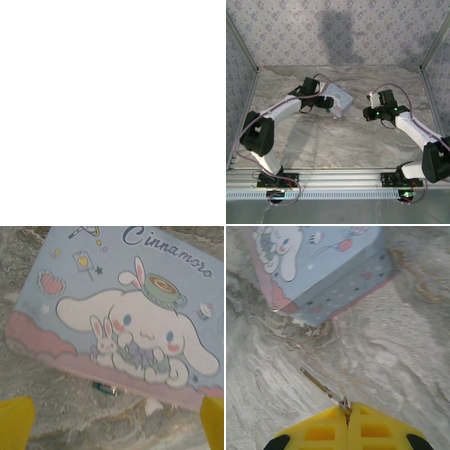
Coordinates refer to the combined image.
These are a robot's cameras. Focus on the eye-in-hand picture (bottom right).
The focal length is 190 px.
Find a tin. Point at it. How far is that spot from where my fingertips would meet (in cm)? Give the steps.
Where the fingertips would meet: pixel (347, 413), depth ≈ 9.4 cm
Tin: pixel (320, 264), depth ≈ 17.0 cm
Ahead = object depth - fingertip depth = 17.0 - 9.4 = 7.6 cm
Right of the fingertips ≈ -2.4 cm
Down from the fingertips ≈ -10.5 cm
Total distance = √(ahead² + right² + down²) = √(7.6² + (-2.4)² + (-10.5)²) = 13.2 cm
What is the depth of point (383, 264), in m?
0.186
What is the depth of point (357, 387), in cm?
21.4
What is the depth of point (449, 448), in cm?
17.0
